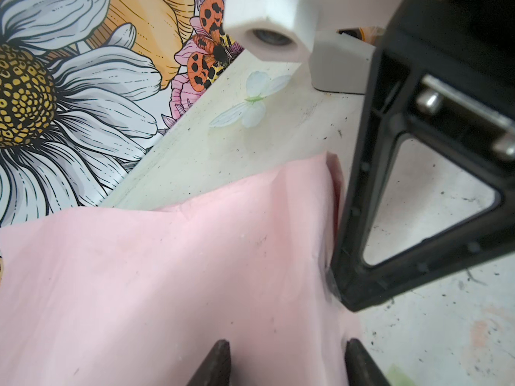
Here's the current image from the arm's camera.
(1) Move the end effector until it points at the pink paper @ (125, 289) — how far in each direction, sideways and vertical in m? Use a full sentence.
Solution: Pointing the fingers straight at the pink paper @ (125, 289) calls for a shift of 0.073 m left and 0.006 m up.
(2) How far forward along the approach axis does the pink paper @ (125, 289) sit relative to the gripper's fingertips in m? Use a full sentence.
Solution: Only counting the approach direction, the pink paper @ (125, 289) is forward of the fingertip plane by 0.029 m.
